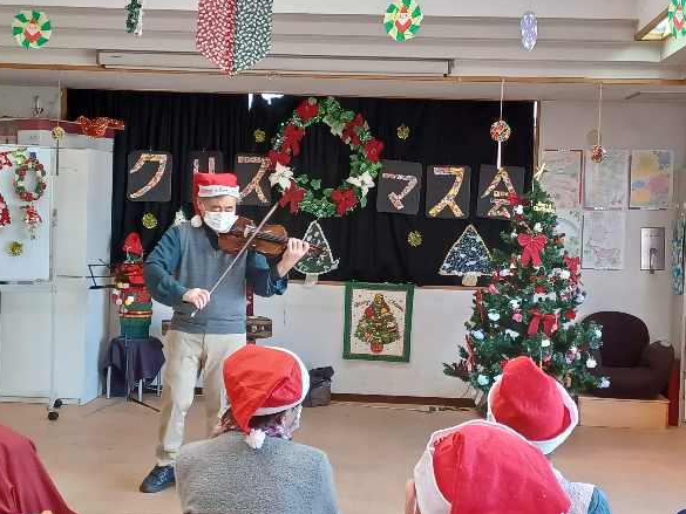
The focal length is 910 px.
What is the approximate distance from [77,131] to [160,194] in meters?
0.81

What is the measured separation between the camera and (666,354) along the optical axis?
6.67m

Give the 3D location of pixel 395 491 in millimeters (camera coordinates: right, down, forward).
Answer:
(285, 1267, 4895)

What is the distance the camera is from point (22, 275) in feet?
20.3

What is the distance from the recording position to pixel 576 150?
23.1 ft

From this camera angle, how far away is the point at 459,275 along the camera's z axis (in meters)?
7.19

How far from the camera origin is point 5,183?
620 centimetres

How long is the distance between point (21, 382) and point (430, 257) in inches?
128

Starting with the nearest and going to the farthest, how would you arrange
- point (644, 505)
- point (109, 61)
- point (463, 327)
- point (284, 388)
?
point (284, 388), point (644, 505), point (109, 61), point (463, 327)

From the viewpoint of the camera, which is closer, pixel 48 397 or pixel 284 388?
pixel 284 388

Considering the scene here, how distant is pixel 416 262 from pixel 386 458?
6.75ft

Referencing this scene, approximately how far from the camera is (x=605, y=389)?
263 inches

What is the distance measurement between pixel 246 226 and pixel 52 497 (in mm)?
1947

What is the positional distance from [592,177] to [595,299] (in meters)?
0.95

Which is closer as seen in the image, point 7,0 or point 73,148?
point 7,0

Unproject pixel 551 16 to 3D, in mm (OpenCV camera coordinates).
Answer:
(1188, -1368, 5161)

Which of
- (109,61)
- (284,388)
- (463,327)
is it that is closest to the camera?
(284,388)

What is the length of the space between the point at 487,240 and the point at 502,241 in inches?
4.8

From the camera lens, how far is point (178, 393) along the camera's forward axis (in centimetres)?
454

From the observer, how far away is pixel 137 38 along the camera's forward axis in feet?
19.3

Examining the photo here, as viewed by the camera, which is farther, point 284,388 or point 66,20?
point 66,20

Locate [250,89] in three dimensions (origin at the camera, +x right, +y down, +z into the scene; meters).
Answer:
(-0.71, -1.28, 6.94)

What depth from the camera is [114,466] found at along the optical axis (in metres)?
5.18
